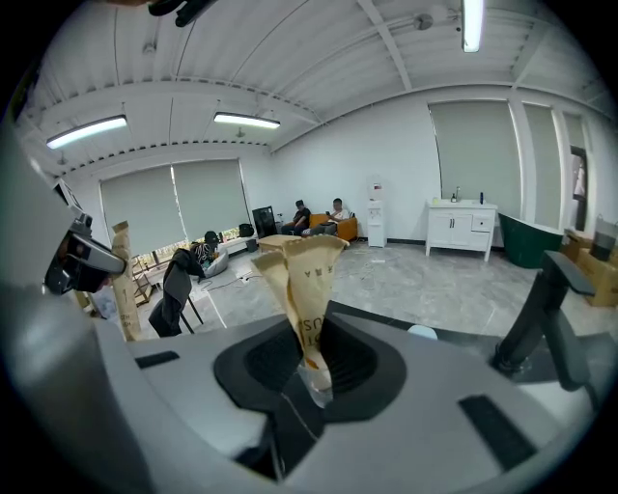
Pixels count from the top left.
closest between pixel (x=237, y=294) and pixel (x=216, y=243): Pixel (x=237, y=294)
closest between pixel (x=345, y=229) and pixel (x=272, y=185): Pixel (x=345, y=229)
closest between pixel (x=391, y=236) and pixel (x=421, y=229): Pixel (x=421, y=229)
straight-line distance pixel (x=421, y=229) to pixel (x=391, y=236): 0.59 meters
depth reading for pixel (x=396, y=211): 2.48 meters
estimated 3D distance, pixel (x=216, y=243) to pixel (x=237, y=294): 1.89 meters
